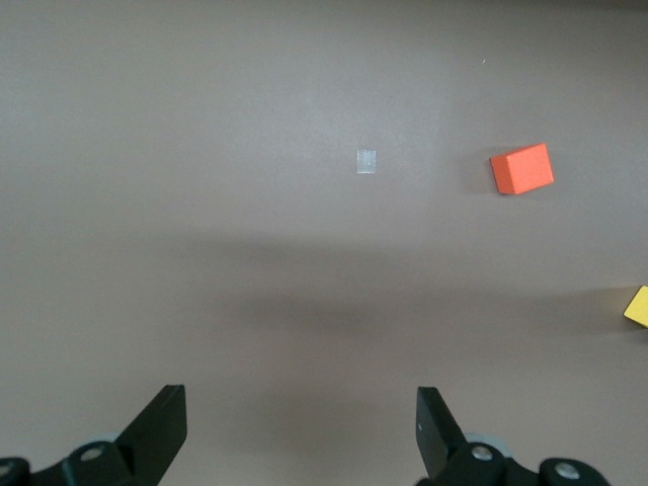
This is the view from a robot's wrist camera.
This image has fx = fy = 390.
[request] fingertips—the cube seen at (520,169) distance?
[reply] Around 420 mm to the cube seen at (520,169).
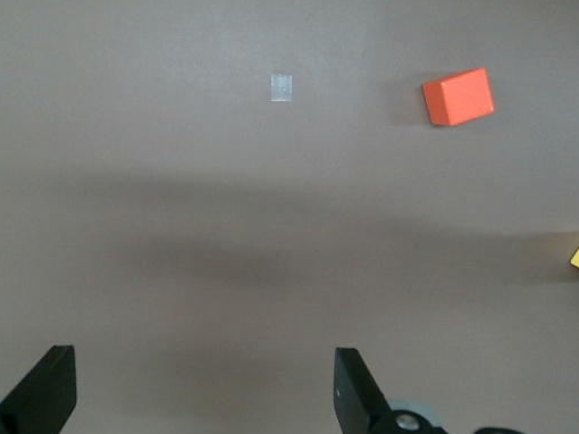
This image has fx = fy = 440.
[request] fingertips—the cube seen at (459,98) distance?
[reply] Around 422 mm to the cube seen at (459,98).
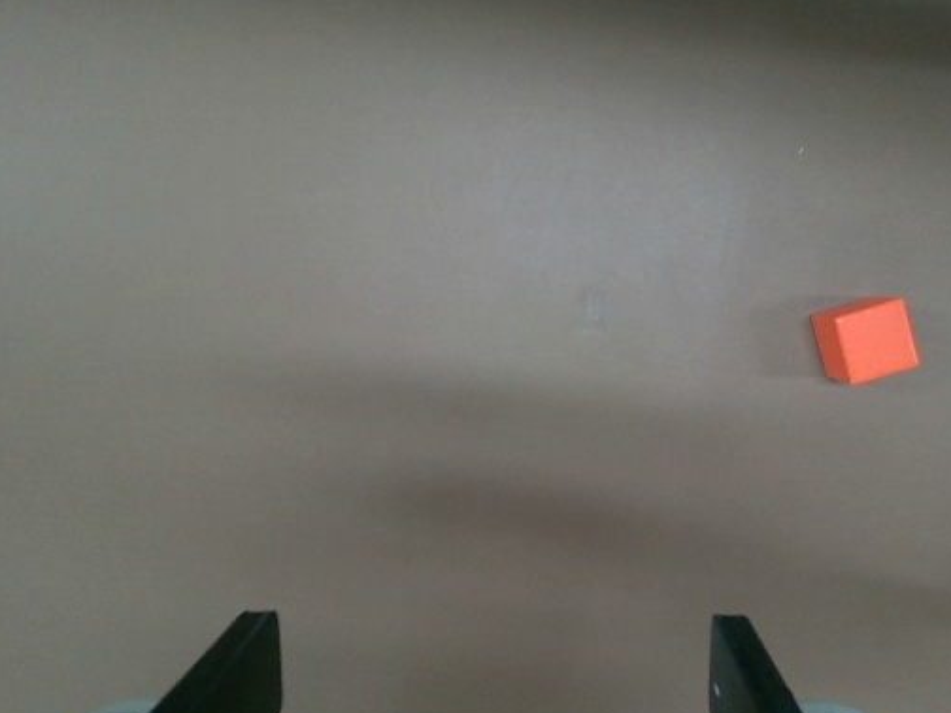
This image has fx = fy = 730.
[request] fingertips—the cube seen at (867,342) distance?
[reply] Around 412 mm to the cube seen at (867,342).
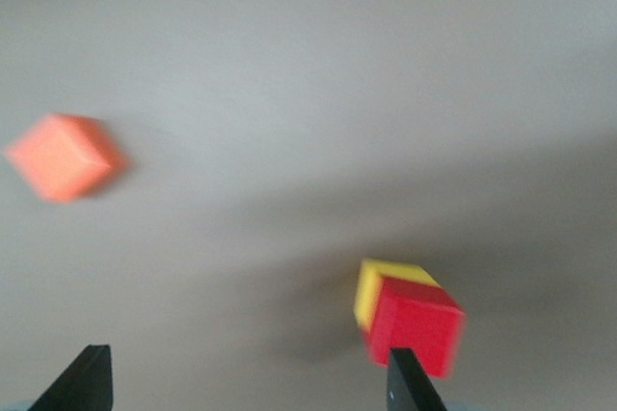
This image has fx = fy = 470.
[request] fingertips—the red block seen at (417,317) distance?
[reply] Around 166 mm to the red block seen at (417,317).
